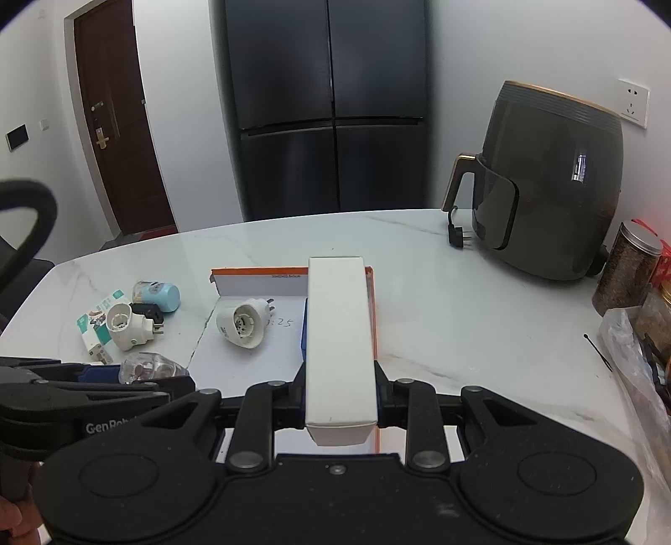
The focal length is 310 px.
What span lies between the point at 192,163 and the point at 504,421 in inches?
56.72

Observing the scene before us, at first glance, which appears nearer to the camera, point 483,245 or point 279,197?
point 483,245

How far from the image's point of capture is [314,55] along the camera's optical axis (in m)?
0.992

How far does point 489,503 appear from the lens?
41 mm

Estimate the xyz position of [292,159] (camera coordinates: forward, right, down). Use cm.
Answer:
(126.5, -19.8, -58.6)

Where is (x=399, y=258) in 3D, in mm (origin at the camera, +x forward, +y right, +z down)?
(509, 102, -59)

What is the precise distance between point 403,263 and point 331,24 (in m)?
1.114

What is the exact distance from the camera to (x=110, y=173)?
74.77 inches

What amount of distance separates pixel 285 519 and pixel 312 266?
0.319 ft

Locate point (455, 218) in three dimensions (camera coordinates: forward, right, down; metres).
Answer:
(0.579, 0.232, -0.150)

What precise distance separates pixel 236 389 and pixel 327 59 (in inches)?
49.42

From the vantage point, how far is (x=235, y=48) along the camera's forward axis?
0.926m

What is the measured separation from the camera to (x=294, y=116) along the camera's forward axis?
1156 millimetres

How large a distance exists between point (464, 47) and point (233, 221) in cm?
124.5

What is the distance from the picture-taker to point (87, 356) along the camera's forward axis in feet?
1.196

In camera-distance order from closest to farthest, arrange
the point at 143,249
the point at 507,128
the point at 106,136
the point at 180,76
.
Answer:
the point at 507,128 → the point at 143,249 → the point at 180,76 → the point at 106,136

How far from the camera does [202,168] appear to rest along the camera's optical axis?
120.8cm

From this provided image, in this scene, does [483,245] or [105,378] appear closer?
[105,378]

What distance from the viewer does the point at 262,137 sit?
1.187 m

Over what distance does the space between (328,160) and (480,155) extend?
937mm

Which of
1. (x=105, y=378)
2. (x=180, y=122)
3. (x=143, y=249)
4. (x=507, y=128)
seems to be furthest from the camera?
(x=180, y=122)

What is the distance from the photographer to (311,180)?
1.340m

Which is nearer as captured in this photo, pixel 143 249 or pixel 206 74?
pixel 143 249
